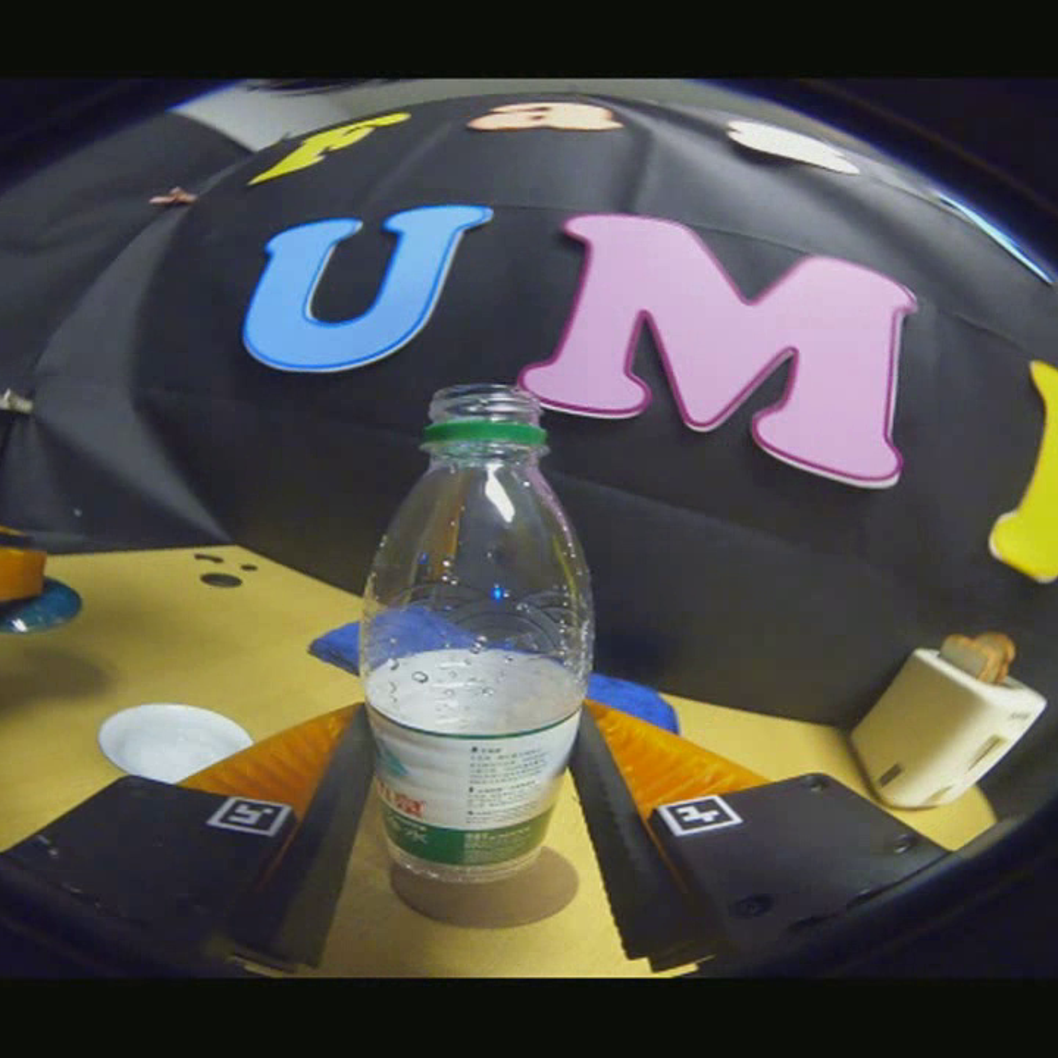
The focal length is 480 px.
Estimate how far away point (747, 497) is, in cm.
44.1
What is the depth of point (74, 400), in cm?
54.2
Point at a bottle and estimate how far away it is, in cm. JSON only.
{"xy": [479, 600], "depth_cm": 11.2}
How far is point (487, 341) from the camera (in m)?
0.511
